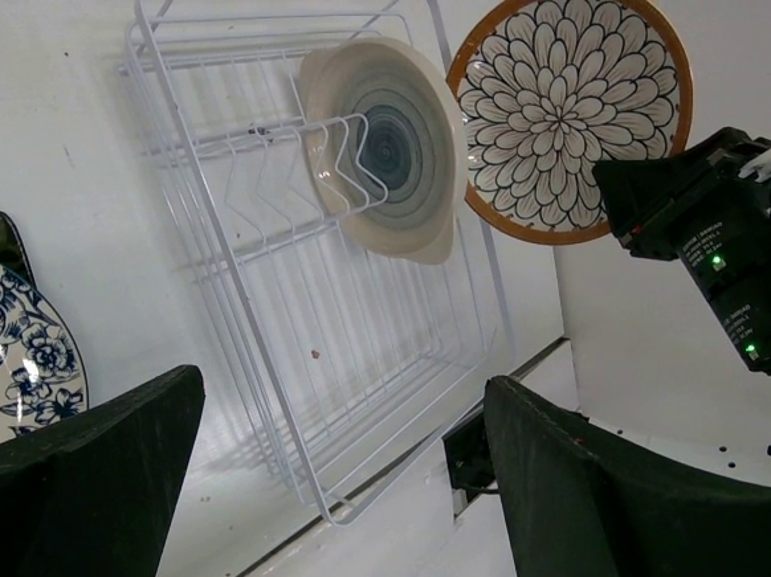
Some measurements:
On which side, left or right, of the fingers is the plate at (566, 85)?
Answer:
right
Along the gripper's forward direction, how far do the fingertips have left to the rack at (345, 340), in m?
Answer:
0.263 m
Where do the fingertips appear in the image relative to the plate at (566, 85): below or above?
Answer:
below
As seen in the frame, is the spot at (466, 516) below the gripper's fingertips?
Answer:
yes
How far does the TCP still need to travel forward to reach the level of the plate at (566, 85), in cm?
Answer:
33.8 cm
